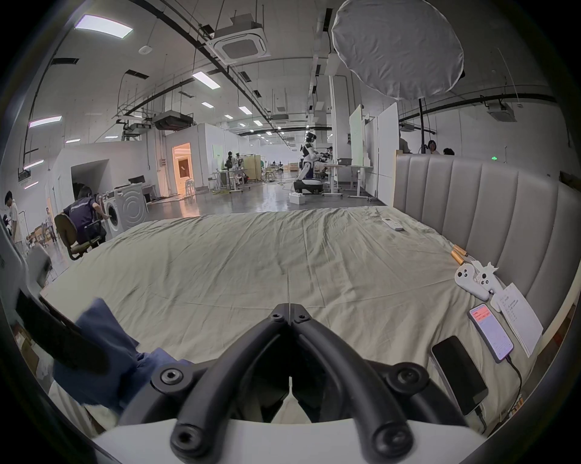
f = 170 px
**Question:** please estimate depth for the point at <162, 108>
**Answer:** approx. 176.5 in

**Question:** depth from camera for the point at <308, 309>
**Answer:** approx. 13.1 in

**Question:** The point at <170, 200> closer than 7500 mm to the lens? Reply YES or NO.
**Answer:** YES

